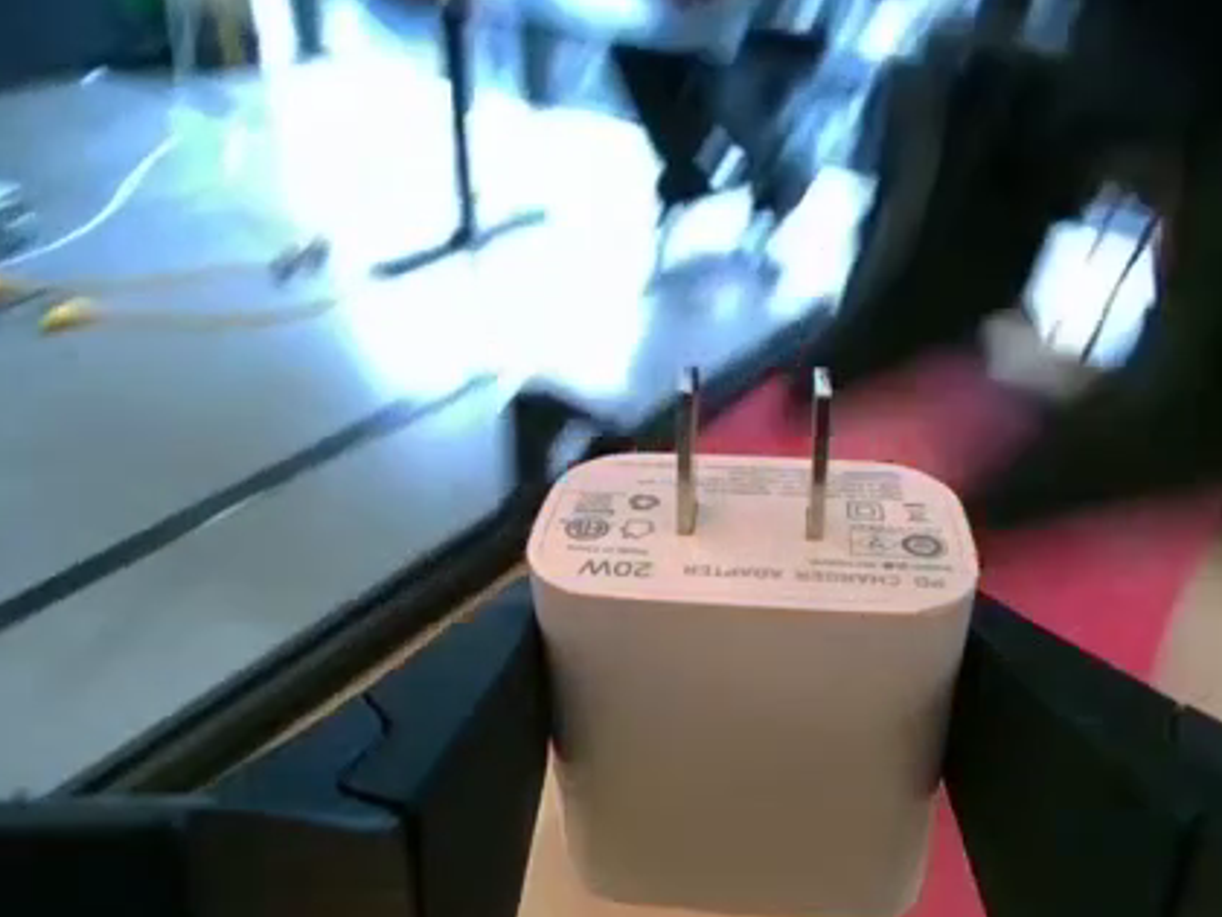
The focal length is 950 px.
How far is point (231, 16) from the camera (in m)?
4.224
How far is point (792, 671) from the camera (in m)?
0.086
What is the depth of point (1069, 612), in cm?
34.4
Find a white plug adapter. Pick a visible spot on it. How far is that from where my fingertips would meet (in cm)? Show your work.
Where the fingertips would meet: at (733, 622), depth: about 11.0 cm
White plug adapter: at (749, 580), depth: about 8.5 cm
Ahead = object depth - fingertip depth = 8.5 - 11.0 = -2.5 cm
Right of the fingertips: about -0.1 cm
Down from the fingertips: about -0.8 cm
Straight-line distance = sqrt(ahead^2 + right^2 + down^2) = sqrt((-2.5)^2 + (-0.1)^2 + (-0.8)^2) = 2.6 cm
